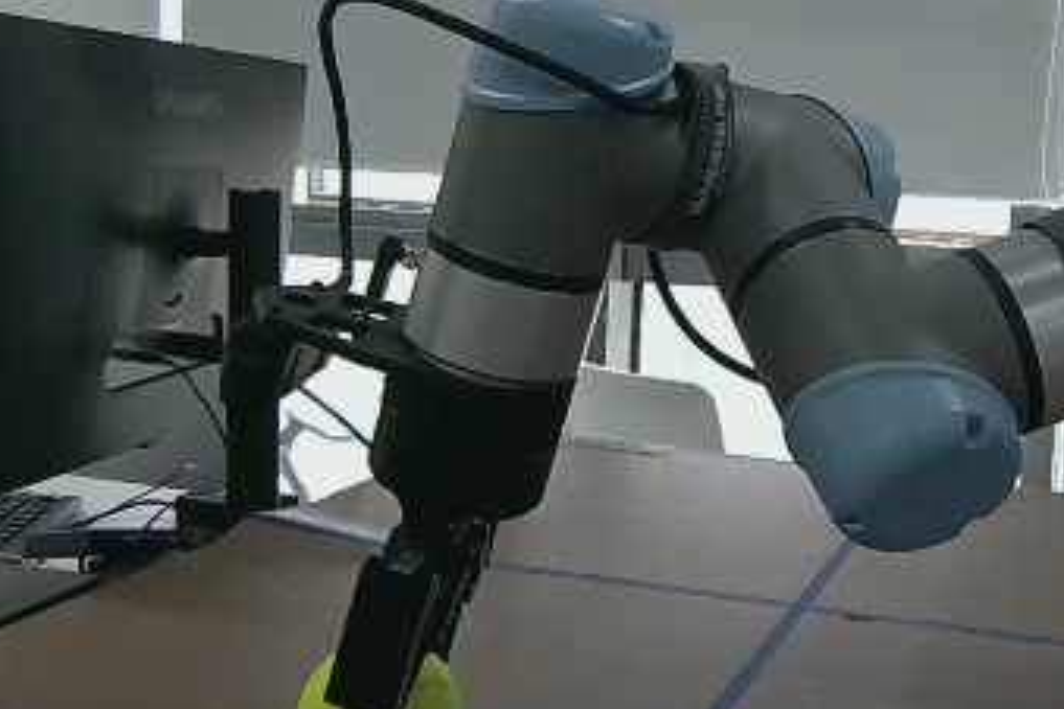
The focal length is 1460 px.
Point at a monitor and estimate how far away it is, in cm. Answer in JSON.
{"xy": [98, 158], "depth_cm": 102.7}
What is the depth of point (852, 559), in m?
1.01
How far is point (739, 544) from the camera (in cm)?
103.9
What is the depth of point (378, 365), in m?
0.56
